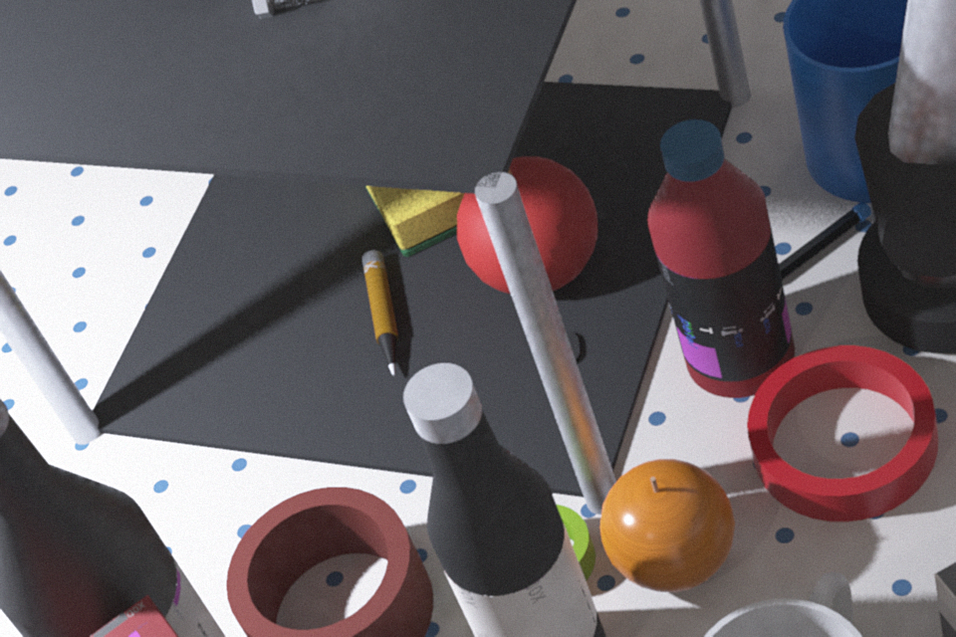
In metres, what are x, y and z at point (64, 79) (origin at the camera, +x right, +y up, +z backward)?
(-0.210, 0.121, -1.010)

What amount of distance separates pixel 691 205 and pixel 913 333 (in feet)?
0.526

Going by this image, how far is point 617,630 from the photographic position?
3.333 ft

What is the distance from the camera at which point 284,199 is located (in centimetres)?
127.2

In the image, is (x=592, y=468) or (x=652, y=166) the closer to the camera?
(x=592, y=468)

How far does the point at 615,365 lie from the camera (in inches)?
44.07

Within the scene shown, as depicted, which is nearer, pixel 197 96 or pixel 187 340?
pixel 197 96

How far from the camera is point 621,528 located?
0.989 m

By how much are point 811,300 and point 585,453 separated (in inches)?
7.26

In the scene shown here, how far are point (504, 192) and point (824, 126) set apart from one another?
30.8cm

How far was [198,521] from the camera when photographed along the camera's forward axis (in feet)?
3.701

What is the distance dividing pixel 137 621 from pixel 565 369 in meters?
0.245

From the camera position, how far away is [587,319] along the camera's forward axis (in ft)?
3.759

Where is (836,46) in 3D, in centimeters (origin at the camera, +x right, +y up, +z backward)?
(21.0, 16.0, -116.9)

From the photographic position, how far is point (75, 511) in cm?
85.6

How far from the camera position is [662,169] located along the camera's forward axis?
47.52 inches

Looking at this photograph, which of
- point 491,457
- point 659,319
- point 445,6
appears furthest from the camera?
point 659,319
